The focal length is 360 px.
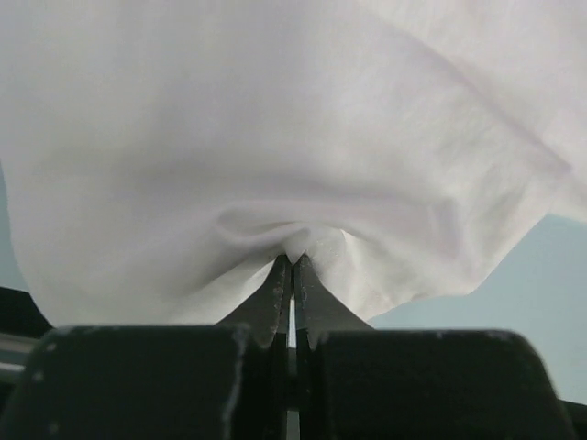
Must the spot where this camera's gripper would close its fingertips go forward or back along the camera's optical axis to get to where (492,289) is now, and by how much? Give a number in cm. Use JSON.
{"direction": "forward", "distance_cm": 4.1}

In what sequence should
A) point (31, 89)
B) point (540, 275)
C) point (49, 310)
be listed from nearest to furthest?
point (31, 89)
point (49, 310)
point (540, 275)

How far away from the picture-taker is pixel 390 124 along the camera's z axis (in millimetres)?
152

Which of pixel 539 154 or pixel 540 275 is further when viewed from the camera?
pixel 540 275

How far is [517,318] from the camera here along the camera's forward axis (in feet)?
0.656

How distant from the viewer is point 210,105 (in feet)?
0.465

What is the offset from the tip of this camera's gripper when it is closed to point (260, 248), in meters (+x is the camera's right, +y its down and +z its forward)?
(-0.013, -0.005, 0.007)

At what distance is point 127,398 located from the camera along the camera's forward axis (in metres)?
0.030

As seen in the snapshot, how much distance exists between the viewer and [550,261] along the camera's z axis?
7.49 inches

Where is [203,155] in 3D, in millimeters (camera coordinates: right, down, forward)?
(-37, -26, 147)

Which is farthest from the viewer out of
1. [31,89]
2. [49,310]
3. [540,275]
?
[540,275]

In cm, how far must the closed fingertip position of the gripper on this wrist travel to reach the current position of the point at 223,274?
3.3

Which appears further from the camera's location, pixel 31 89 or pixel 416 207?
pixel 416 207

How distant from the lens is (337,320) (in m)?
0.081

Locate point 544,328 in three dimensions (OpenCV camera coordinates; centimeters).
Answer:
(14.6, 6.4, 20.5)

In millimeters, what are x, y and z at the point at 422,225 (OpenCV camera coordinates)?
(59, 3, 165)

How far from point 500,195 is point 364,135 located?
0.235 ft

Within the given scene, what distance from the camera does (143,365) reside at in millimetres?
32

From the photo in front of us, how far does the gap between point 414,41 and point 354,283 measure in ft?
0.356

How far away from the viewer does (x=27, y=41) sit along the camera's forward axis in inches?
5.05

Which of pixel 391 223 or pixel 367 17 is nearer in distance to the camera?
pixel 367 17

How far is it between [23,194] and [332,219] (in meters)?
0.128

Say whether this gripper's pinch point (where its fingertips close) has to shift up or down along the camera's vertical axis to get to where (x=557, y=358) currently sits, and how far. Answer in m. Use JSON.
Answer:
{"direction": "down", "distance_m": 0.068}

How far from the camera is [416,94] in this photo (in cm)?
14.9

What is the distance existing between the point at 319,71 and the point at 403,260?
0.091 metres

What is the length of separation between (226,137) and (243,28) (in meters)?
0.041

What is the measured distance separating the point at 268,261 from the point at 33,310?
0.378 ft
